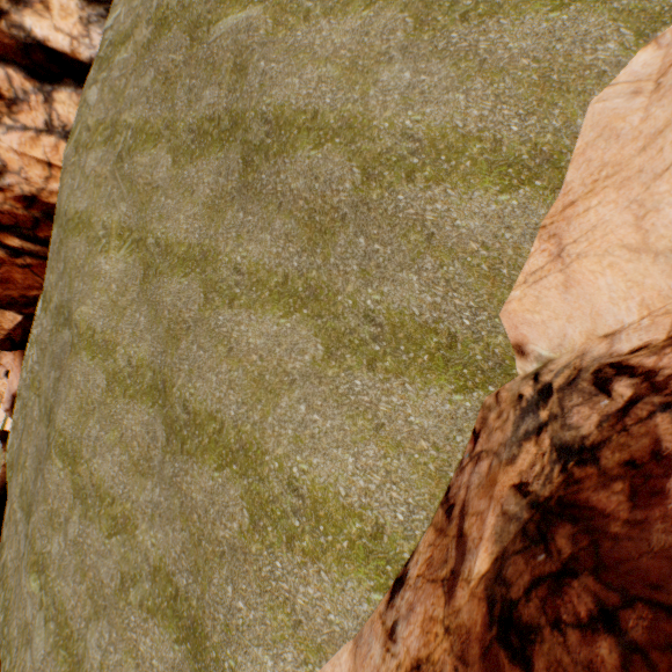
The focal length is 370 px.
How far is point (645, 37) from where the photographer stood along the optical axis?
5217 mm

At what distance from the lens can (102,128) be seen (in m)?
12.7

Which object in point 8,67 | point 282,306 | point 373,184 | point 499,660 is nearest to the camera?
point 499,660

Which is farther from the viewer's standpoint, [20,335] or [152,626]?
[20,335]

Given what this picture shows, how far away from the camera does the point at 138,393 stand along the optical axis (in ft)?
30.5

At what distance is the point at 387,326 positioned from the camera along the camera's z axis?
6217 millimetres

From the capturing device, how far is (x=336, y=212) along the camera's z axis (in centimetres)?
673

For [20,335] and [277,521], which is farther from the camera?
[20,335]

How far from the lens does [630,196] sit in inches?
177

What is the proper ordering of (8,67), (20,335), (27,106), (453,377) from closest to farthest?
(453,377) < (8,67) < (27,106) < (20,335)

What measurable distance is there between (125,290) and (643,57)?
11.9 metres

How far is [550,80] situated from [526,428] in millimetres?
5256

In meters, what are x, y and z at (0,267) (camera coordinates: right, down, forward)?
(-17.56, -3.64, 19.88)

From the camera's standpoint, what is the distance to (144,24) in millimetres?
11593

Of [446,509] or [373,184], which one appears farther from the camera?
[373,184]

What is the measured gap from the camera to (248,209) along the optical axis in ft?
26.6

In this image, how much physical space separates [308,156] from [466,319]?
424 centimetres

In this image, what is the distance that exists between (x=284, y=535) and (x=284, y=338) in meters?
3.25

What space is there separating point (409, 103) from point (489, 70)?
1340 millimetres

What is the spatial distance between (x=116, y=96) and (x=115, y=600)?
1445 cm

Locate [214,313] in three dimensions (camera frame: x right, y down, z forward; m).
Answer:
(-2.53, -0.48, 7.83)

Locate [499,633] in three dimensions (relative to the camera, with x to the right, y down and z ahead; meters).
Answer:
(1.36, 2.45, 3.08)

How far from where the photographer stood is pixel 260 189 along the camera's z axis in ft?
25.9
